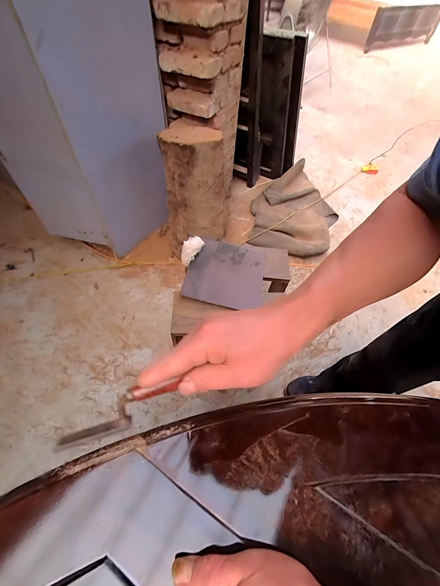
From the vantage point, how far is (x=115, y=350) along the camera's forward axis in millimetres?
1071

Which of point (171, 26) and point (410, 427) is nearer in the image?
point (410, 427)

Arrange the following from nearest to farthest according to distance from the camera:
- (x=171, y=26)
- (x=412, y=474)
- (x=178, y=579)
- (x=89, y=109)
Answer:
1. (x=178, y=579)
2. (x=412, y=474)
3. (x=171, y=26)
4. (x=89, y=109)

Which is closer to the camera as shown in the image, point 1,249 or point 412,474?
point 412,474

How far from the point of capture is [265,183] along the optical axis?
1779 mm

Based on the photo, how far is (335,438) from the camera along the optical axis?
0.247 metres

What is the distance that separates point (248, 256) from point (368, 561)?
77.6 cm

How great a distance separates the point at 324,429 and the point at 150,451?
0.569 feet

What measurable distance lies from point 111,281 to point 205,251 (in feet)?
2.122

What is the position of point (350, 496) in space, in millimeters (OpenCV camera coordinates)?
(118, 184, 223)

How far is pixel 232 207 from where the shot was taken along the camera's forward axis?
164.8 cm

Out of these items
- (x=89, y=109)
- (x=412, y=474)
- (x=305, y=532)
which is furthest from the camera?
(x=89, y=109)

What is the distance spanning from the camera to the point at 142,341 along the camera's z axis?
1066 millimetres

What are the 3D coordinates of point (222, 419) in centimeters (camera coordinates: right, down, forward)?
(0.2, 13.2, 25.5)

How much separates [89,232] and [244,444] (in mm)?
1264

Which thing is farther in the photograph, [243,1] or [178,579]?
[243,1]

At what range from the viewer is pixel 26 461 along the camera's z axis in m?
0.868

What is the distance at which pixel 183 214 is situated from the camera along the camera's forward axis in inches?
45.01

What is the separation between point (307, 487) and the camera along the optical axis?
0.225m

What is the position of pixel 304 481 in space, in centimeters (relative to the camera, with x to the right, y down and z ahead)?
(7.8, 17.4, 22.7)

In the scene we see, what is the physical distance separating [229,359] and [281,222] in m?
1.462

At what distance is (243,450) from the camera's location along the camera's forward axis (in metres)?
0.238

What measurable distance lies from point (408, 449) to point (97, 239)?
1.367 meters
